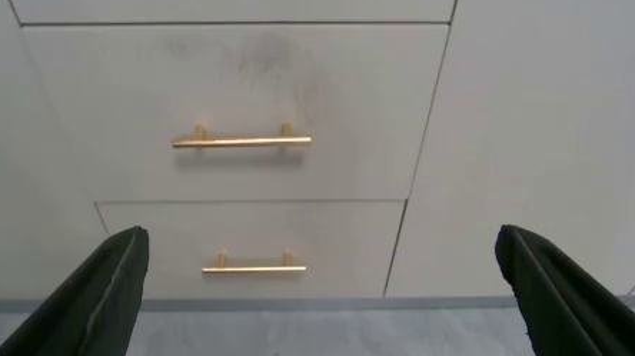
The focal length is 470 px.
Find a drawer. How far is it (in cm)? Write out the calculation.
Position in the image: (145, 83)
Edges: (59, 114), (428, 112)
Span in the image = sqrt((428 - 59)**2 + (114 - 112)**2) = 369 px
Physical span ~ 41.0 cm
Distance from the camera = focal length * physical span / span in the image = 470 * 41.0 / 369 = 52.2 cm
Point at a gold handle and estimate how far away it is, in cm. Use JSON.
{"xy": [288, 140], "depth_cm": 52.9}
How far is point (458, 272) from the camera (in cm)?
77.1
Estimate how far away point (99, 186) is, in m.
0.599
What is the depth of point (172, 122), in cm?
52.6
